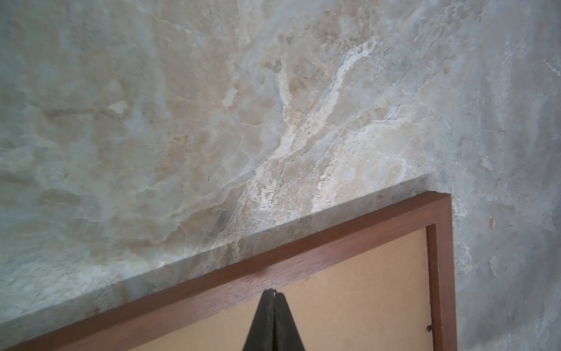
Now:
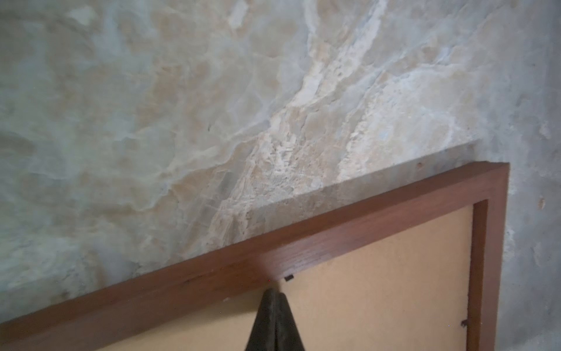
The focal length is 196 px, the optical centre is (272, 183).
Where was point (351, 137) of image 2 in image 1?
[321, 178]
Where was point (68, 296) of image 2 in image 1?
[99, 311]
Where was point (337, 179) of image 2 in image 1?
[310, 211]
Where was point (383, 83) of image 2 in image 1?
[344, 136]
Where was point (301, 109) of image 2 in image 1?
[279, 160]
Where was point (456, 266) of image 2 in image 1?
[416, 279]
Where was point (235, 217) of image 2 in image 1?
[229, 245]
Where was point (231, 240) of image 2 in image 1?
[227, 263]
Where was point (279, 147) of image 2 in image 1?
[263, 190]
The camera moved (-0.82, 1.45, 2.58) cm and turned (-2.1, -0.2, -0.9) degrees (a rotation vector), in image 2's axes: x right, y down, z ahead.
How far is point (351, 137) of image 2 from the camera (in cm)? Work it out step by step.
Match in image 1: (321, 178)
Lens distortion: small
With the camera's turn undone = (321, 178) rotated by (2.1, 0.2, 0.9) degrees = (322, 172)
Parallax in y = 172 − 137 = 35 px
Pixels from centre = 172 − 183 = -11 px
Depth = (focal length × move down − pixels from centre × move ahead) ÷ parallax = (196 × 1.45 − (-11) × 2.58) ÷ 35 = (284.2 − (-28.38)) ÷ 35 = 312.58 ÷ 35 = 8.9 cm
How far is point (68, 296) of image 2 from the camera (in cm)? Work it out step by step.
Match in image 1: (99, 311)
Lens distortion: small, but non-square pixels can throw off triangulation
Depth ≈ 8.1 cm
